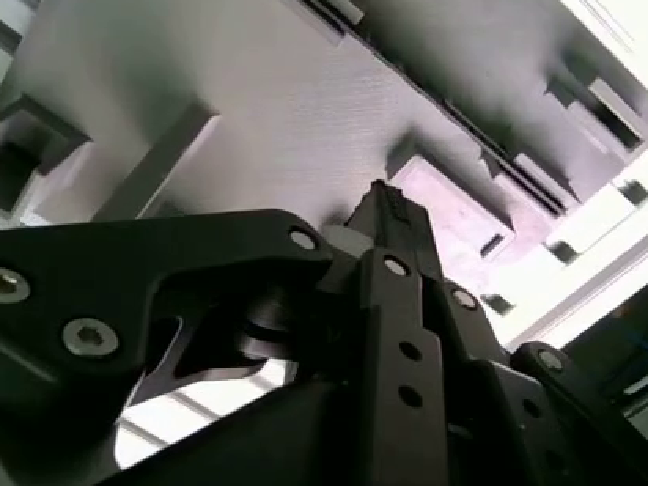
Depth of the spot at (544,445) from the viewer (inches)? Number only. 3.4
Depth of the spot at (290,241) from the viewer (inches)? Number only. 4.5
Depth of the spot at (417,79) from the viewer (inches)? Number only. 9.4
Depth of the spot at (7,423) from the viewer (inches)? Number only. 2.9
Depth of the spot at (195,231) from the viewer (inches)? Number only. 4.1
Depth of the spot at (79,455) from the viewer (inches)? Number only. 3.0
